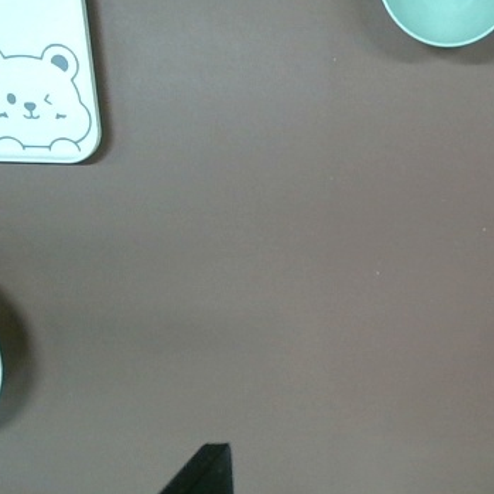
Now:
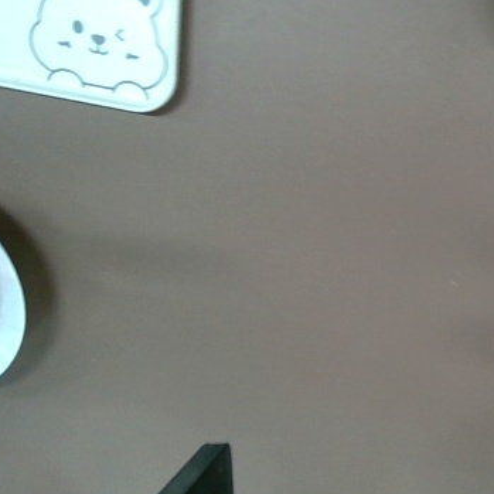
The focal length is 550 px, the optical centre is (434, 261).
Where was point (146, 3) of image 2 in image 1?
[65, 68]
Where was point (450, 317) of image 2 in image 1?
[380, 305]
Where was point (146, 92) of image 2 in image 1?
[77, 145]
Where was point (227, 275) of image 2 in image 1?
[174, 297]
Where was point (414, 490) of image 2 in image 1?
[380, 477]
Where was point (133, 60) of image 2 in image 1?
[62, 119]
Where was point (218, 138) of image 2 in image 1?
[146, 175]
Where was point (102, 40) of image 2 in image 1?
[33, 106]
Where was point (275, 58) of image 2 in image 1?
[182, 97]
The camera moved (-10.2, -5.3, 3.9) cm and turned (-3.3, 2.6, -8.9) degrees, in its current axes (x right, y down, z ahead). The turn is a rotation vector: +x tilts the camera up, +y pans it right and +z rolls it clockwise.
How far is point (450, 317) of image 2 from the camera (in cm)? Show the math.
In image 1: (380, 305)
Lens distortion: small
Corrected for the turn = (380, 305) rotated by (3.3, -2.6, 8.9) degrees = (351, 263)
Disparity in x = 351 - 450 = -99 px
Pixels from centre = 351 - 434 = -83 px
Depth = (focal length · move right - pixels from centre · move ahead) / disparity = (550 · (-10.2) - (-83) · 3.9) / (-99) = (-5610 - (-323.7)) / (-99) = -5286.3 / (-99) = 53.4 cm
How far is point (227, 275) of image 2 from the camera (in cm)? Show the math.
In image 1: (174, 297)
Lens distortion: small
Corrected for the turn = (174, 297) rotated by (3.3, -2.6, 8.9) degrees = (143, 222)
Disparity in x = 143 - 227 = -84 px
Pixels from centre = 143 - 434 = -291 px
Depth = (focal length · move right - pixels from centre · move ahead) / disparity = (550 · (-10.2) - (-291) · 3.9) / (-84) = (-5610 - (-1134.9)) / (-84) = -4475.1 / (-84) = 53.3 cm
